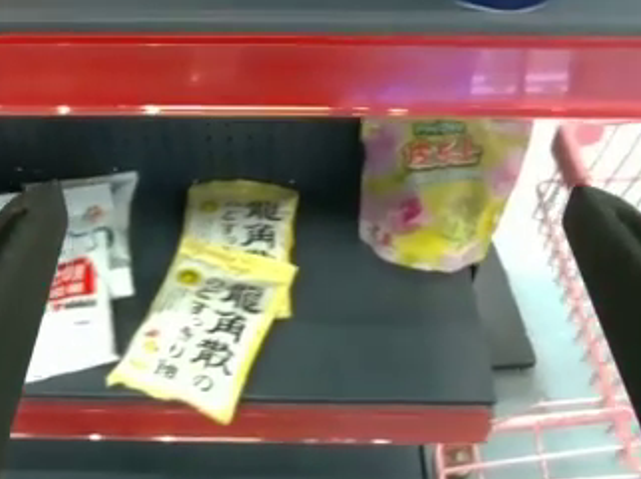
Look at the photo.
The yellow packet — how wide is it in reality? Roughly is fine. I'd put it at 12 centimeters.
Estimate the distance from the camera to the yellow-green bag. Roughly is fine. It's about 69 centimeters away.
